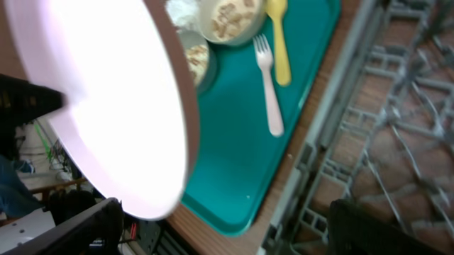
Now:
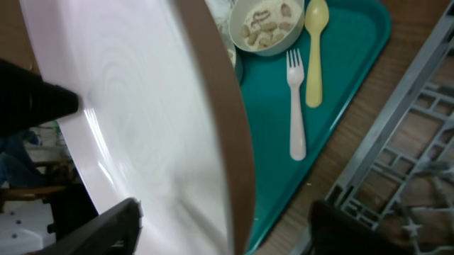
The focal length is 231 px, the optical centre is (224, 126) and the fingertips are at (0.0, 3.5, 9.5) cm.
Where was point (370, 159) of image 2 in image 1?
[334, 120]
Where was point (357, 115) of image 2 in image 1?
[323, 86]
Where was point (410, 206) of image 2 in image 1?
[377, 157]
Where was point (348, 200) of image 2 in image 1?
[324, 161]
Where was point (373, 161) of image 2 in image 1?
[340, 123]
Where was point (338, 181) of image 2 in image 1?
[305, 140]
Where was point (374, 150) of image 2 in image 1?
[337, 111]
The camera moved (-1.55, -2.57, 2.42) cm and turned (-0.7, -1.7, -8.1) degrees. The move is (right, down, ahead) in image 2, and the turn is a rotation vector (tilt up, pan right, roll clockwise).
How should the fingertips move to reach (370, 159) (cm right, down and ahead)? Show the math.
In image 1: (334, 120)
Lens distortion: small
With the camera's turn undone = (334, 120) rotated by (0.7, 1.7, 8.1) degrees = (342, 133)
Parallax in x = 342 - 370 = -28 px
Pixels from centre = 342 - 224 = 118 px
Depth = (focal length * move right - pixels from centre * move ahead) / parallax = (231 * (-1.55) - 118 * 2.42) / (-28) = (-358.05 - 285.56) / (-28) = -643.61 / (-28) = 23.0 cm
Right of the camera ≈ 14.7 cm
Down from the camera ≈ 3.4 cm
From the fingertips = (right, down, depth) - fingertips = (14.7, 3.4, 23.0) - (0.0, 3.5, 9.5) = (14.7, -0.1, 13.5) cm
Is that point where the fingertips would close? no
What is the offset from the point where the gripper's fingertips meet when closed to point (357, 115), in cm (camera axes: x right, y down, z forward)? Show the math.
In image 1: (323, 86)
Lens distortion: small
With the camera's turn undone = (323, 86) rotated by (0.7, 1.7, 8.1) degrees = (336, 98)
Parallax in x = 336 - 357 = -21 px
Pixels from centre = 336 - 224 = 112 px
Depth = (focal length * move right - pixels from centre * move ahead) / parallax = (231 * (-1.55) - 112 * 2.42) / (-21) = (-358.05 - 271.04) / (-21) = -629.09 / (-21) = 30.0 cm
Right of the camera = (x - centre x) * depth / focal length = (357 - 224) * 30.0 / 231 = 17.3 cm
Down from the camera = (y - centre y) * depth / focal length = (115 - 126) * 30.0 / 231 = -1.4 cm
From the fingertips = (right, down, depth) - fingertips = (17.3, -1.4, 30.0) - (0.0, 3.5, 9.5) = (17.3, -4.9, 20.5) cm
Is that point where the fingertips would close? no
